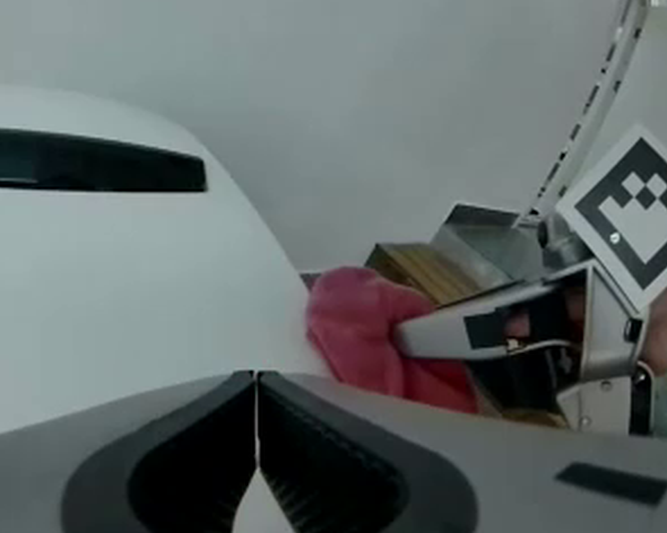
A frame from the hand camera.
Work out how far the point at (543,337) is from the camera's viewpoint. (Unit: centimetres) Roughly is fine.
The depth is 18 centimetres.
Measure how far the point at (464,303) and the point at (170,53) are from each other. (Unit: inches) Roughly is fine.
Around 20 inches.
